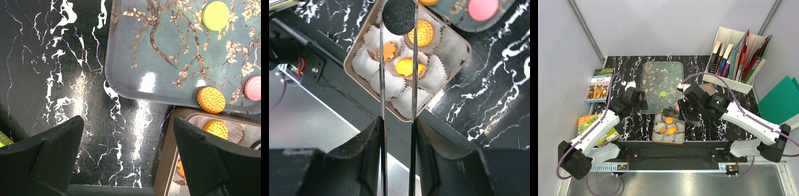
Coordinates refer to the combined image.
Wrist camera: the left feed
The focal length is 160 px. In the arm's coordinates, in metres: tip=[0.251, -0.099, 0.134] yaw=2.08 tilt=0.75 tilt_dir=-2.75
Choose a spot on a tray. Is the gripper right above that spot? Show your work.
Tray: at (163, 69)
Where the gripper would land: (121, 101)
Gap right in the picture ≈ 0.069 m
Gap up in the picture ≈ 0.056 m
Picture right, in the arm's axes = (cos(yaw), sin(yaw)) = (cos(2.08), sin(2.08)) = (-0.487, 0.873)
Picture up, in the arm's axes = (-sin(yaw), cos(yaw)) = (-0.873, -0.487)
Move = gap right · picture right + gap up · picture up = 0.069 · (-0.487, 0.873) + 0.056 · (-0.873, -0.487) = (-0.082, 0.033) m
Goal = tip + move = (0.251, -0.099) + (-0.082, 0.033) = (0.169, -0.066) m
Distance to move = √((-0.082)² + 0.033²) = 0.088 m
Lined up (within 0.02 m)? 0.088 ≥ 0.02, so no
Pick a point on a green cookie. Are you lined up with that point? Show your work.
Green cookie: at (215, 15)
Where the gripper would land: (121, 101)
Gap right in the picture ≈ 0.149 m
Gap up in the picture ≈ 0.141 m
Picture right, in the arm's axes = (cos(yaw), sin(yaw)) = (cos(2.08), sin(2.08)) = (-0.487, 0.873)
Picture up, in the arm's axes = (-sin(yaw), cos(yaw)) = (-0.873, -0.487)
Move = gap right · picture right + gap up · picture up = 0.149 · (-0.487, 0.873) + 0.141 · (-0.873, -0.487) = (-0.196, 0.061) m
Goal = tip + move = (0.251, -0.099) + (-0.196, 0.061) = (0.055, -0.038) m
Distance to move = √((-0.196)² + 0.061²) = 0.205 m
Lined up (within 0.02 m)? 0.205 ≥ 0.02, so no
